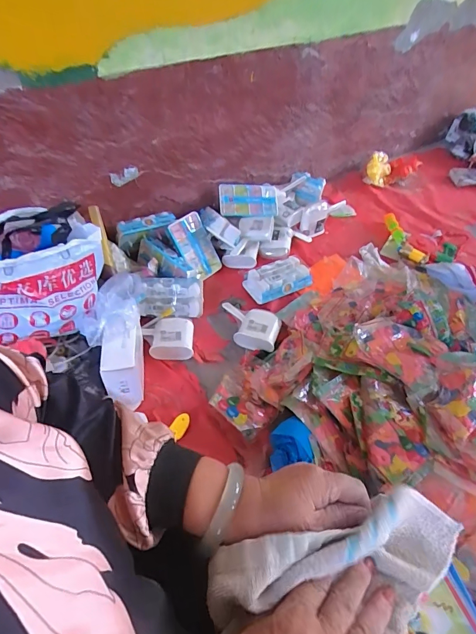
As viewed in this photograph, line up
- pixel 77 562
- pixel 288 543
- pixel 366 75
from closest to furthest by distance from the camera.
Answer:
pixel 77 562, pixel 288 543, pixel 366 75

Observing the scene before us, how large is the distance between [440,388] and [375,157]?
1006 mm

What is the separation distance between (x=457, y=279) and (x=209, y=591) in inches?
45.38

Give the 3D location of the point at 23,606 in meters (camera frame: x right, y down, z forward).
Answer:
(-0.088, 0.119, 0.158)

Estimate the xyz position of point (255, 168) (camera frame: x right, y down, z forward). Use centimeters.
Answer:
(5.9, -49.4, 128.0)

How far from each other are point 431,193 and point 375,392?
1.161m

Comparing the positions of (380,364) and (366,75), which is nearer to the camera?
(380,364)

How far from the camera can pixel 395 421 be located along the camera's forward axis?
800mm

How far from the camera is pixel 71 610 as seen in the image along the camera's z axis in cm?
17.3

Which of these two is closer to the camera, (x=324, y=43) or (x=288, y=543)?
(x=288, y=543)

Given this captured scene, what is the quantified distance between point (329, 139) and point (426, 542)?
1.303 metres

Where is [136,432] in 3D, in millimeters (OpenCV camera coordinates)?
(-84, 95, 318)

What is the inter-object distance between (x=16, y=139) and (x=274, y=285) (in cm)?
71.0

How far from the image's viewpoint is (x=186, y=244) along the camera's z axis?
3.628 feet

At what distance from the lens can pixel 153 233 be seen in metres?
1.128

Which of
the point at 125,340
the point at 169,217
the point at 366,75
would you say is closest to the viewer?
the point at 125,340

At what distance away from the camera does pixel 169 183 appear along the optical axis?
1.120 metres

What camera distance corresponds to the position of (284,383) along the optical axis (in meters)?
0.883

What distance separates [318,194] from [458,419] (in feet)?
2.937

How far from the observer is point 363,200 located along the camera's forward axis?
5.014 ft

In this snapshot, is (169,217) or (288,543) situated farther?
(169,217)

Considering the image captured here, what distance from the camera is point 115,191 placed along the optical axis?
1064mm

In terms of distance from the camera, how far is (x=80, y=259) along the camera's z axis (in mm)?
777
